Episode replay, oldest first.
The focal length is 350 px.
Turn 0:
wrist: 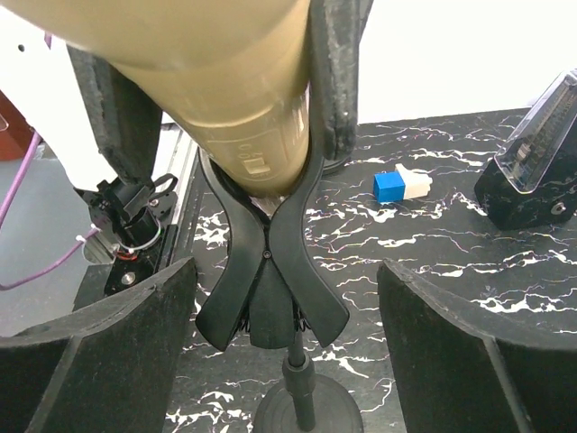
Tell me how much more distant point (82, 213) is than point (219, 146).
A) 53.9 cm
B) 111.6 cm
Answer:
A
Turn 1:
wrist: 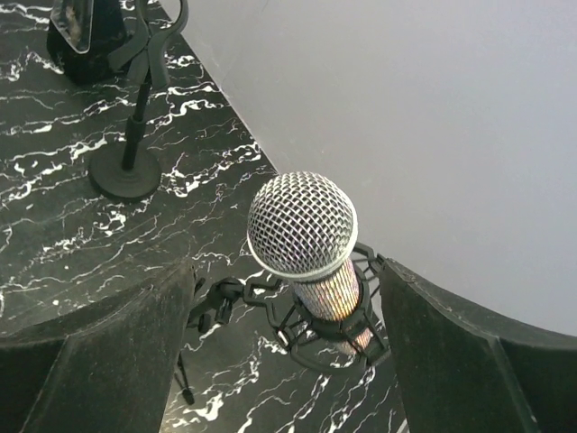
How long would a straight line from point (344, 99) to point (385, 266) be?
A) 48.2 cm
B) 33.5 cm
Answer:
A
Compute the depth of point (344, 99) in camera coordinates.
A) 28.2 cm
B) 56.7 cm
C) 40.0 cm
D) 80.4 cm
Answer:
B
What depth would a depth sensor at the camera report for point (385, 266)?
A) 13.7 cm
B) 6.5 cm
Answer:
A
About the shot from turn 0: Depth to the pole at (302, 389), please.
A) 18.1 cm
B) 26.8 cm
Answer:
B
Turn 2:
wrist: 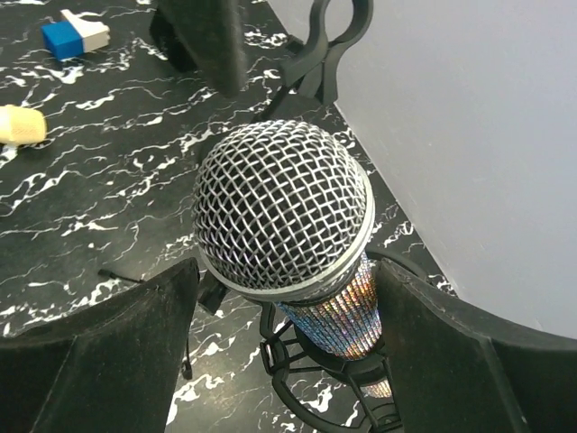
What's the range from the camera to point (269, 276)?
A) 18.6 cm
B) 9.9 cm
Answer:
B
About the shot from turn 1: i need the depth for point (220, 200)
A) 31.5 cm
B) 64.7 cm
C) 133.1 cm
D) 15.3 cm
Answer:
B
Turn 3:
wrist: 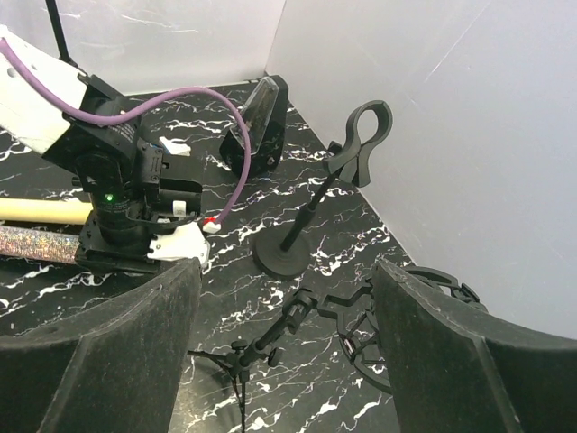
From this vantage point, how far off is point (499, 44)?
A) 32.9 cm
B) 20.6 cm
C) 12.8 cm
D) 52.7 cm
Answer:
D
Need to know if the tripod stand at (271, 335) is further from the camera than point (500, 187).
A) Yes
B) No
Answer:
B
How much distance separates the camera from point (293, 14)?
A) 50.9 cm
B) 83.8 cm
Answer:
B
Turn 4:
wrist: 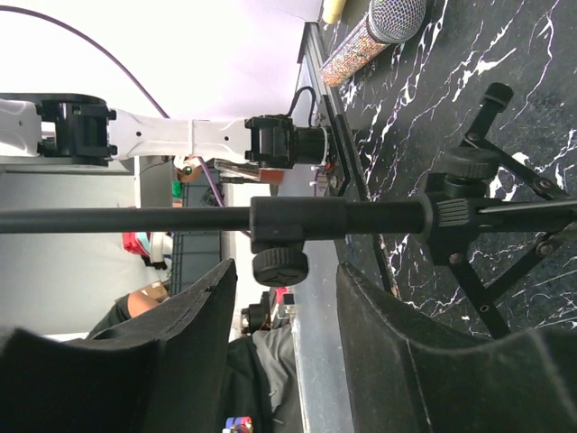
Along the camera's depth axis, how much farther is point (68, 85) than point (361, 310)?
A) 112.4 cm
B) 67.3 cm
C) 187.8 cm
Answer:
B
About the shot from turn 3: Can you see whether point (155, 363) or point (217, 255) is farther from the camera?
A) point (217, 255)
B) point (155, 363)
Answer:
A
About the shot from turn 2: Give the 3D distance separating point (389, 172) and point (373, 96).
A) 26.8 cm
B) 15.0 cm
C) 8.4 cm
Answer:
B
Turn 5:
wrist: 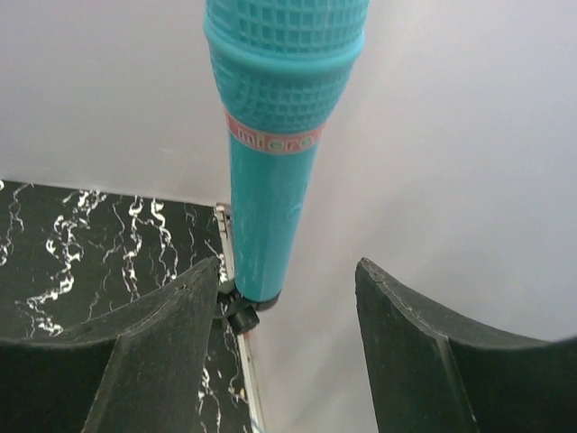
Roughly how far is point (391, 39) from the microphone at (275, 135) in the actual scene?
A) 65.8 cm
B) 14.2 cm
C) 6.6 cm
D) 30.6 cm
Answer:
D
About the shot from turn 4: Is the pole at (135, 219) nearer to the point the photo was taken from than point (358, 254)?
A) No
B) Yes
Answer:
B
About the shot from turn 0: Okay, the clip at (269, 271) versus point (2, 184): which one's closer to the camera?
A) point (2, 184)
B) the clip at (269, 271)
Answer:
B
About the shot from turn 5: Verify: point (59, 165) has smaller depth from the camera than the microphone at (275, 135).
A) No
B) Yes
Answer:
A
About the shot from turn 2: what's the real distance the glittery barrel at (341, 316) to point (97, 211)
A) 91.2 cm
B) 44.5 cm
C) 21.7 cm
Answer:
B
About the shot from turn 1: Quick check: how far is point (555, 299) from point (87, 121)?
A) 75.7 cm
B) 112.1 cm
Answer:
A
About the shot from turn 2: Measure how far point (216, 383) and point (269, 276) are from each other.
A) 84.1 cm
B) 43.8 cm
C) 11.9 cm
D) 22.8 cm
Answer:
B
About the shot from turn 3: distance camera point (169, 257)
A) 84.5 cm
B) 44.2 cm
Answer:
B
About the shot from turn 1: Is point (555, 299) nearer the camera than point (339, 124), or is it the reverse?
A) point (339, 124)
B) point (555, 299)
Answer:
B
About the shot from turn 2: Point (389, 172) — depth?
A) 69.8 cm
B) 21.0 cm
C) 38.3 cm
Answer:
A
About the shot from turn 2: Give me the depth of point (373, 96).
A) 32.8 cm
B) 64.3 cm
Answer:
B
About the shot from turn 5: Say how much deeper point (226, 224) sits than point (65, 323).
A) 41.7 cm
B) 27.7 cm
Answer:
B
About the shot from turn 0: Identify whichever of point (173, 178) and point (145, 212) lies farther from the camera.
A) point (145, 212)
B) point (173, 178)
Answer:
B
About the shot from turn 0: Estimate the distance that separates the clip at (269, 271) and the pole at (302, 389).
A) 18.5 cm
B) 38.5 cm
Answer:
A
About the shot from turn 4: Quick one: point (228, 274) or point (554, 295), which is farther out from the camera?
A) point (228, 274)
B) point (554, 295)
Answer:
B
